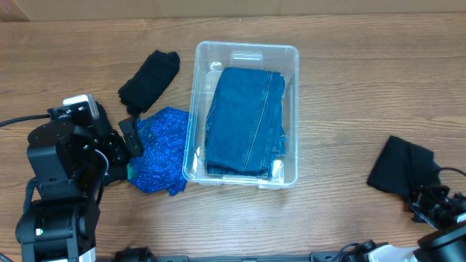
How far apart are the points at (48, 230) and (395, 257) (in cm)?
54.1
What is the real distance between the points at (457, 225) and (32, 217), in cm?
56.1
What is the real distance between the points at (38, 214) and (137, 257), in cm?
32.0
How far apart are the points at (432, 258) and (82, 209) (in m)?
0.473
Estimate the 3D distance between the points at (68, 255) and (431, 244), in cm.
47.1
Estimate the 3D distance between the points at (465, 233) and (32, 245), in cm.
55.1
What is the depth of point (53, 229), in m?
0.391
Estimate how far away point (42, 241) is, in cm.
39.0
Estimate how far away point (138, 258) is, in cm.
67.4
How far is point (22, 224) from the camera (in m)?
0.393
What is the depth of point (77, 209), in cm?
40.2
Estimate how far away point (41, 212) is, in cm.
40.2
